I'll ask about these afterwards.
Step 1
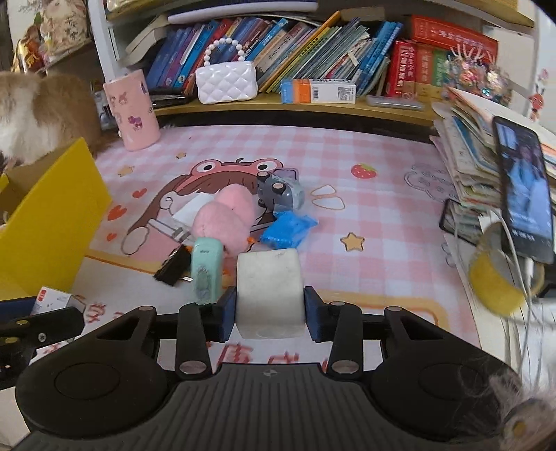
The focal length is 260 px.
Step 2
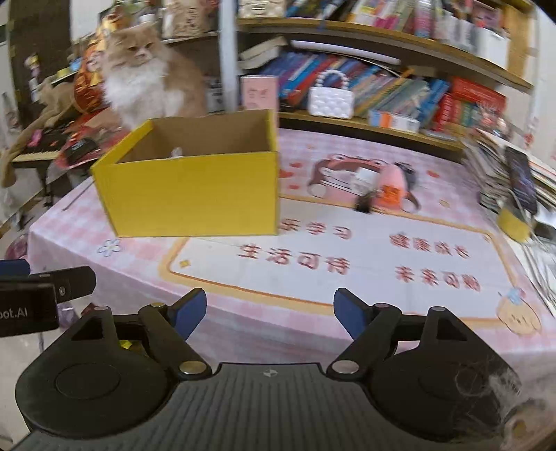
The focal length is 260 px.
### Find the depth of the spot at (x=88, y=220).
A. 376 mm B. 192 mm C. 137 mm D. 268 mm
A

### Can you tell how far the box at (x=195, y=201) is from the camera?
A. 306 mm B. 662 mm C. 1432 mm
A

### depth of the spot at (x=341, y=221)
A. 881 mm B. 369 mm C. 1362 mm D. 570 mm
B

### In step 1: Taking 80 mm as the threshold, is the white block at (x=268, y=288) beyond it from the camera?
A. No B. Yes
B

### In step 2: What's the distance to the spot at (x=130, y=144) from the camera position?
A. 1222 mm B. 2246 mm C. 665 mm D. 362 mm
D

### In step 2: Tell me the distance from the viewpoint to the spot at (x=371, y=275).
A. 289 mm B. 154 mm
A

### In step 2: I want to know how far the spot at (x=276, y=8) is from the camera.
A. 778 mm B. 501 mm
B

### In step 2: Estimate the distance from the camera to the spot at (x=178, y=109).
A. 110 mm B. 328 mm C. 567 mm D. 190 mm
C

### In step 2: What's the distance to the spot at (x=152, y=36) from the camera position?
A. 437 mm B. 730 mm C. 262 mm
A

